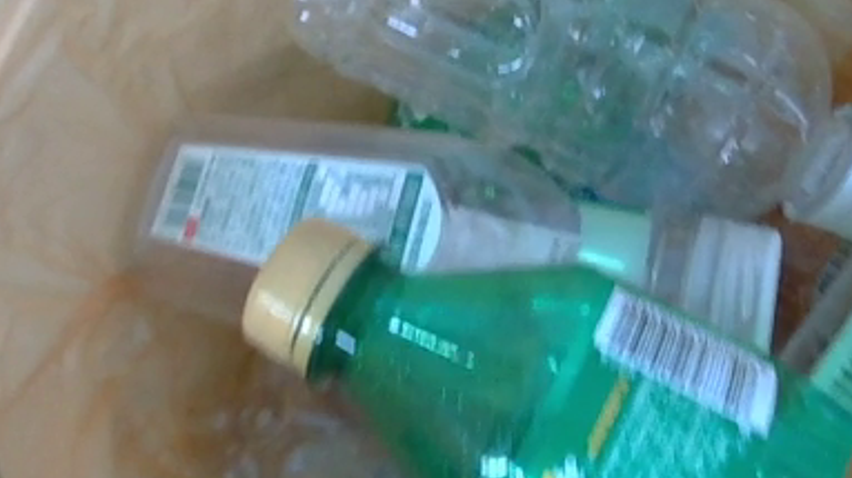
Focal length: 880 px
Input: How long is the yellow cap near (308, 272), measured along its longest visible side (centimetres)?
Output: About 2.9 cm.
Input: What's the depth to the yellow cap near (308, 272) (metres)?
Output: Roughly 0.170 m from the viewpoint.
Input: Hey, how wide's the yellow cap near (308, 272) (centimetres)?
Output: 1.6 cm
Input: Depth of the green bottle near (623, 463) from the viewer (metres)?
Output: Its depth is about 0.139 m.
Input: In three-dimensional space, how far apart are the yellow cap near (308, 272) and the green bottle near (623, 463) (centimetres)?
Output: roughly 6.8 cm
